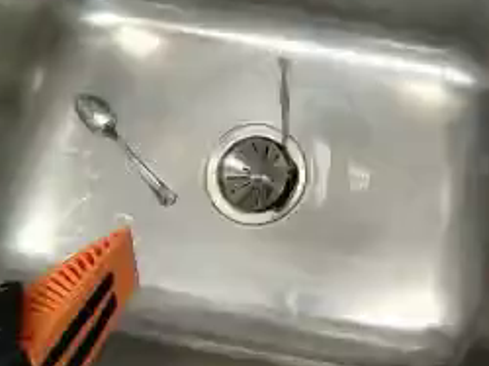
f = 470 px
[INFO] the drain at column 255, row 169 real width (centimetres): 11
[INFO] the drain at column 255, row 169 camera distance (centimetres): 53
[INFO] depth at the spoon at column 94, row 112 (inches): 21
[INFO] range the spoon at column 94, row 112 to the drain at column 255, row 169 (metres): 0.19
